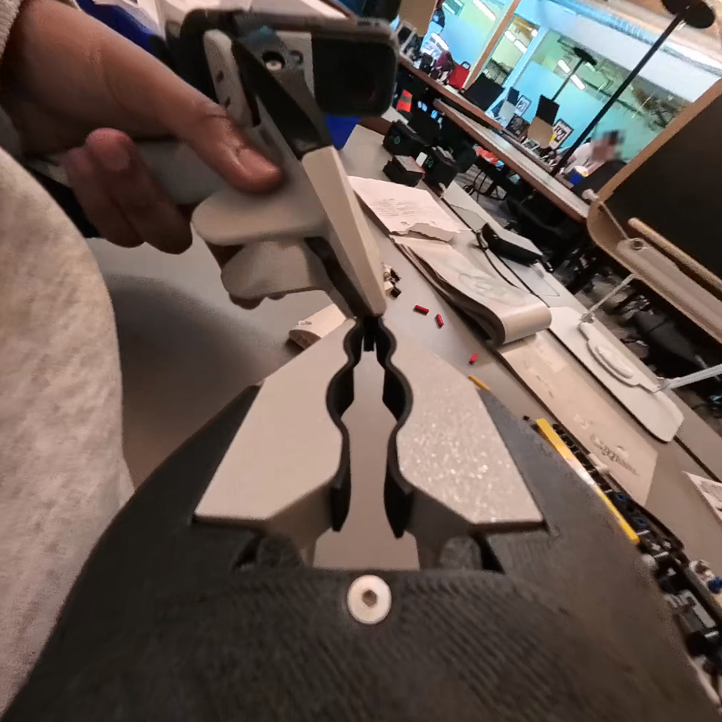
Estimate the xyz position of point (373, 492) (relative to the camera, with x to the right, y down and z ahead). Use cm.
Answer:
(0.8, 7.2, 20.0)

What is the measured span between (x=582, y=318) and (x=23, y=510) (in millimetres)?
619

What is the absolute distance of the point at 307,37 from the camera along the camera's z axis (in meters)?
0.181

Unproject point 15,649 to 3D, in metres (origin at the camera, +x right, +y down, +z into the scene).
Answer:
(-0.075, 0.062, 0.083)

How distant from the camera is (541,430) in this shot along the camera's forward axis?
278 mm

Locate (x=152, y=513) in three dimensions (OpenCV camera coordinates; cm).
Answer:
(-3.7, 2.7, 6.7)

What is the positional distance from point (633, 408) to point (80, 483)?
0.533 metres

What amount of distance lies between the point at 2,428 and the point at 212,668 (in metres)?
0.076

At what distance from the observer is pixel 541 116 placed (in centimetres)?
393.2

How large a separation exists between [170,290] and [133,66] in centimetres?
11.6

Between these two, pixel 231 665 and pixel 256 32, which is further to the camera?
pixel 256 32

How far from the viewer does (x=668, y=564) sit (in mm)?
185

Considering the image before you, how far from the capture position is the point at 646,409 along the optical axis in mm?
457

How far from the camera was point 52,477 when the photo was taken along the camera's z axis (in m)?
0.088

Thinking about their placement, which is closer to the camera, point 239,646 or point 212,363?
point 239,646

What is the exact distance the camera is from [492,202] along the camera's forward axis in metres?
4.698

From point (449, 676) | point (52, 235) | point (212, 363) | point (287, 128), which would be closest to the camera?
point (449, 676)

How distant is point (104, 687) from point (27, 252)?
0.093 meters

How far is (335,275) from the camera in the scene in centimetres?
16.2

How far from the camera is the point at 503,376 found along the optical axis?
1.143ft

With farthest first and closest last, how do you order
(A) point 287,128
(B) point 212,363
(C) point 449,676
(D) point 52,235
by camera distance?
(B) point 212,363
(A) point 287,128
(D) point 52,235
(C) point 449,676

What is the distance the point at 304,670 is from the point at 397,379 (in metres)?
0.067

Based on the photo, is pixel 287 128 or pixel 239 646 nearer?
pixel 239 646
